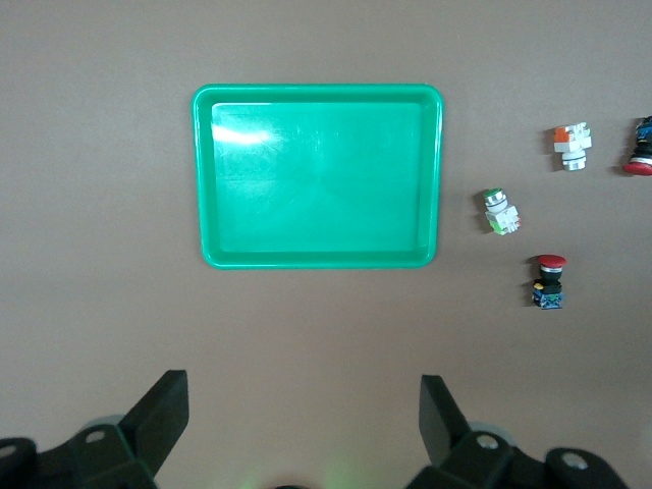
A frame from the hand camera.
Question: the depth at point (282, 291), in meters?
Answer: 0.608 meters

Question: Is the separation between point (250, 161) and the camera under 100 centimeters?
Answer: yes

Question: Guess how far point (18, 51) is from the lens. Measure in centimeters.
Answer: 52.0 centimeters

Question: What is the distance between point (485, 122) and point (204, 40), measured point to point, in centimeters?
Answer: 40.3 centimeters

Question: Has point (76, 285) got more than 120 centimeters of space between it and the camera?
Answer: no

